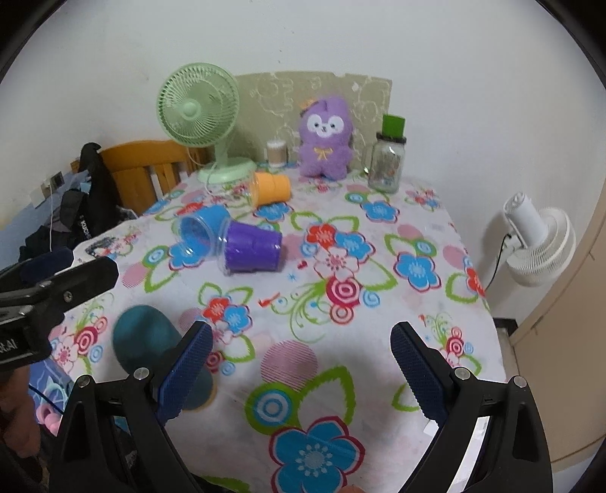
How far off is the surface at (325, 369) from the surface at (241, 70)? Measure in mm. about 735 millimeters
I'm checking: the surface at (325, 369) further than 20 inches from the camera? no
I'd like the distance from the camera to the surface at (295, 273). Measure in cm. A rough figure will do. about 32 centimeters
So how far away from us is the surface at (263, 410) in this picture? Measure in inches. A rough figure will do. about 7 inches
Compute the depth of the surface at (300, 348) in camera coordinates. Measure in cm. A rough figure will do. about 24 centimeters
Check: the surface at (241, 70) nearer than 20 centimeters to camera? no
